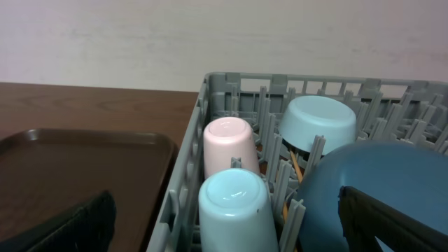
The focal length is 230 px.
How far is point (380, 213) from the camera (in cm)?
7.1
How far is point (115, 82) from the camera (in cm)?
63.2
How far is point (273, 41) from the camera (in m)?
0.539
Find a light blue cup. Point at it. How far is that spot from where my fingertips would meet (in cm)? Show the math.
Where the fingertips would meet: at (221, 208), depth: about 9.5 cm
Light blue cup: at (235, 212), depth: about 16.6 cm
Ahead = object depth - fingertip depth = 16.6 - 9.5 = 7.1 cm
Right of the fingertips: about 1.0 cm
Down from the fingertips: about 2.9 cm
Straight-line distance = sqrt(ahead^2 + right^2 + down^2) = sqrt(7.1^2 + 1.0^2 + 2.9^2) = 7.7 cm
